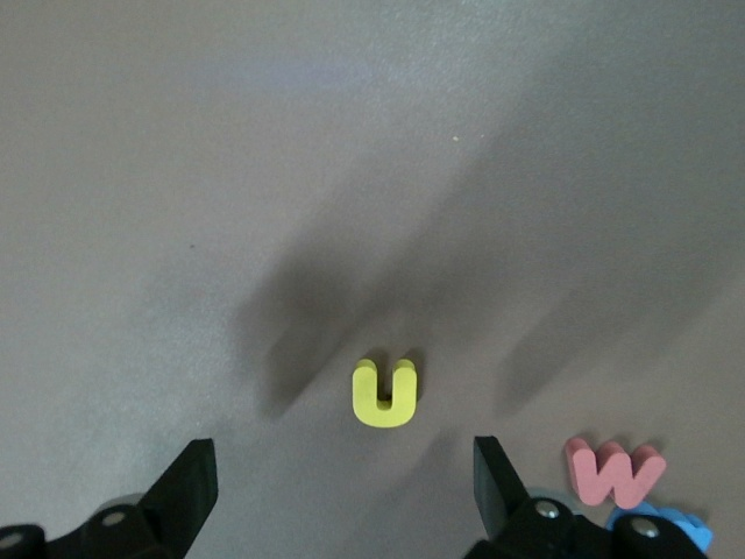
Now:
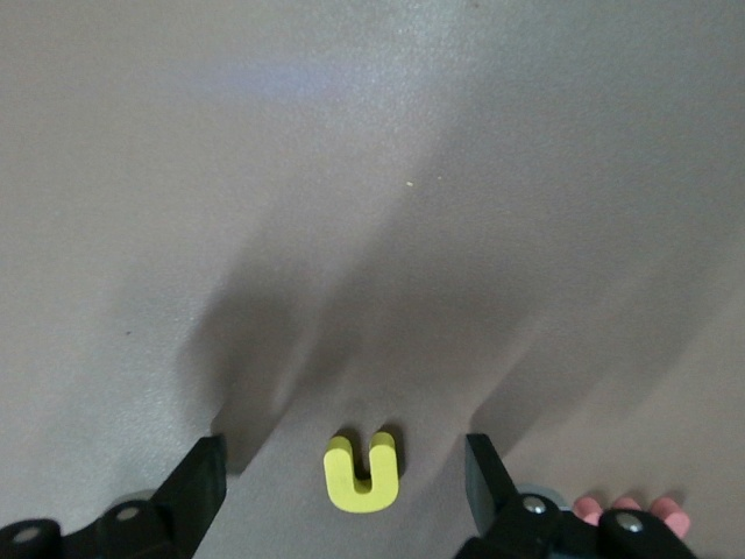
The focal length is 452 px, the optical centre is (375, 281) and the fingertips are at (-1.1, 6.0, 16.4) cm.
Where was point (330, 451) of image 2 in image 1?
[359, 368]
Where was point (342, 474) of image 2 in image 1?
[367, 390]
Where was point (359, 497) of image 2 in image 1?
[379, 413]
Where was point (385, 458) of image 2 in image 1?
[407, 378]
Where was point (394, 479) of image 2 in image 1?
[412, 399]
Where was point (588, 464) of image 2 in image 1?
[583, 408]
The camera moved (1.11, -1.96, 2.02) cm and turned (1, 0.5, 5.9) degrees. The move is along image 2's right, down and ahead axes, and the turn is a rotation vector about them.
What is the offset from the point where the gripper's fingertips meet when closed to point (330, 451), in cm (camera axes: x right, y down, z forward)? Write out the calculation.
Same point in image 1: (359, 368)
Lens distortion: small
Corrected for the turn = (359, 368) rotated by (-1, -0.5, -5.9) degrees = (364, 378)
Shift in y = 378 - 451 = -73 px
Pixels from centre = 378 - 281 = 97 px
Depth = (focal length * move down - pixels from centre * move ahead) / shift = (452 * (-1.96) - 97 * 2.02) / (-73) = (-885.92 - 195.94) / (-73) = -1081.86 / (-73) = 14.8 cm
Right of the camera = (x - centre x) * depth / focal length = (330 - 375) * 14.8 / 452 = -1.5 cm
Down from the camera = (y - centre y) * depth / focal length = (451 - 281) * 14.8 / 452 = 5.6 cm
Offset = (right, down, depth) - fingertips = (-1.5, 5.6, 14.8) - (-1.1, 6.0, 16.4) = (-0.4, -0.4, -1.6) cm
Between the fingers? yes
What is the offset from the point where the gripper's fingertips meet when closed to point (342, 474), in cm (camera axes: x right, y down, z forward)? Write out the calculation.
Same point in image 1: (367, 390)
Lens distortion: small
Corrected for the turn = (367, 390) rotated by (-1, -0.5, -5.9) degrees = (375, 399)
Shift in y = 399 - 474 = -75 px
Pixels from centre = 399 - 281 = 118 px
Depth = (focal length * move down - pixels from centre * move ahead) / shift = (452 * (-1.96) - 118 * 2.02) / (-75) = (-885.92 - 238.36) / (-75) = -1124.28 / (-75) = 15.0 cm
Right of the camera = (x - centre x) * depth / focal length = (342 - 375) * 15.0 / 452 = -1.1 cm
Down from the camera = (y - centre y) * depth / focal length = (474 - 281) * 15.0 / 452 = 6.4 cm
Offset = (right, down, depth) - fingertips = (-1.1, 6.4, 15.0) - (-1.1, 6.0, 16.4) = (0.0, 0.4, -1.4) cm
Between the fingers? yes
